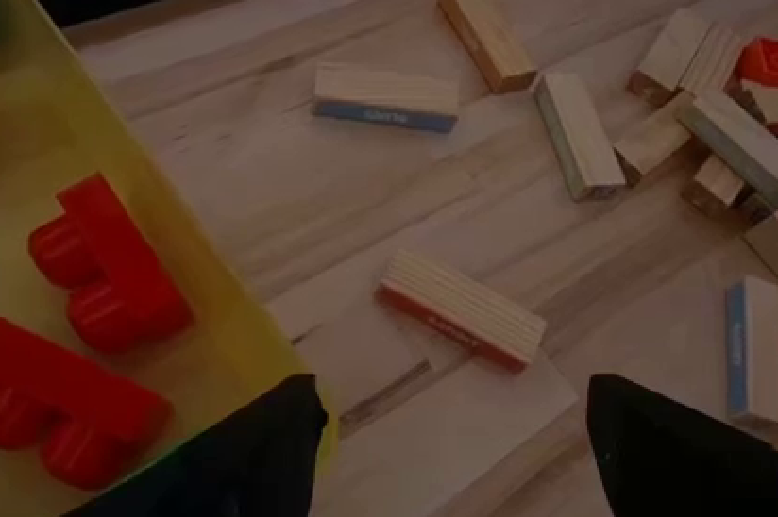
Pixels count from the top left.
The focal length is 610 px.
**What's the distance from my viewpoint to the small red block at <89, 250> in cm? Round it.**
23cm.

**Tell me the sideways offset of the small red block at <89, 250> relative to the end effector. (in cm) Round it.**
Left by 13cm.

